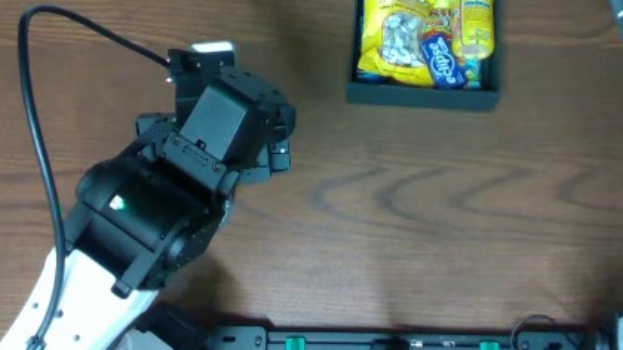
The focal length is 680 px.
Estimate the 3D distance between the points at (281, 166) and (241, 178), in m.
0.041
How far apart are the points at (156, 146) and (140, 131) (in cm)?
2.8
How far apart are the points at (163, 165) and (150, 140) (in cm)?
14.3
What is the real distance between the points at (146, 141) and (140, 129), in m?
0.012
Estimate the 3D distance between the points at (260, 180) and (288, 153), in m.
0.037
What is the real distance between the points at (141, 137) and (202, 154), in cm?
16.7
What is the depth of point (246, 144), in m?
0.498
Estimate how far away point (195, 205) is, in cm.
44.9
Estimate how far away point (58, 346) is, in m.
0.416
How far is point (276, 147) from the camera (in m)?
0.634
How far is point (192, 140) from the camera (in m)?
0.481
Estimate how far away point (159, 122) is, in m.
0.599
